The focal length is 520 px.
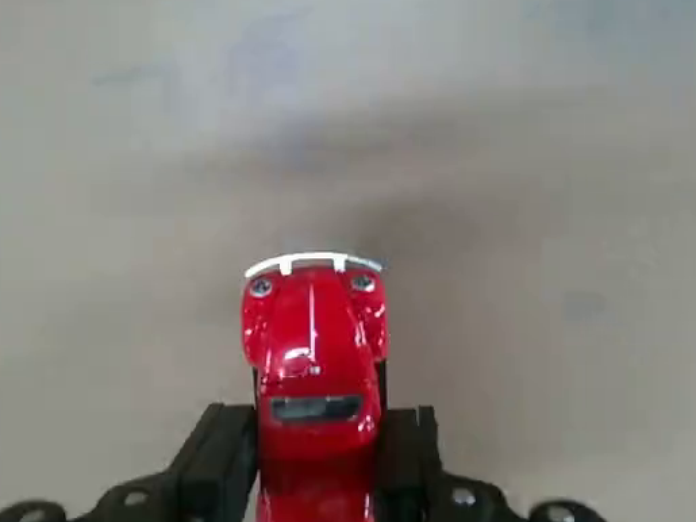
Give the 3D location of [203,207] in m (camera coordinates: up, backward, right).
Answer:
(0.033, -0.327, -0.090)

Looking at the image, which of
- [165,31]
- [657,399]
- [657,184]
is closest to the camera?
[165,31]

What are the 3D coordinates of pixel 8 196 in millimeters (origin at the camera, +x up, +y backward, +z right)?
(40, -322, -210)

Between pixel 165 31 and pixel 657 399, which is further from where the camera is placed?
pixel 657 399

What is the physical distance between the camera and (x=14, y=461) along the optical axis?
1.265 ft

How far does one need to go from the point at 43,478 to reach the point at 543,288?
15.38 inches

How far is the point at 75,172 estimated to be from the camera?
31.9 centimetres

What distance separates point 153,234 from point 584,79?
0.918 ft

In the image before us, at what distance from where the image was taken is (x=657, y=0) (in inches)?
11.57

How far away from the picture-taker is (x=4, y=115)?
307 mm

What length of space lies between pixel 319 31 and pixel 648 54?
0.631 ft

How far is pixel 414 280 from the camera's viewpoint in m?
0.346

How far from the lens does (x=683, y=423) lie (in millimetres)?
388

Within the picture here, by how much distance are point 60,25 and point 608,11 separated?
1.018 ft

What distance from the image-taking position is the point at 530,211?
332mm

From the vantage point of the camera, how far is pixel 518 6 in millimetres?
294

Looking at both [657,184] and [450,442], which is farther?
[450,442]

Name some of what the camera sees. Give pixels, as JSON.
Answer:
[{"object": "red toy car", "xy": [315, 382]}]
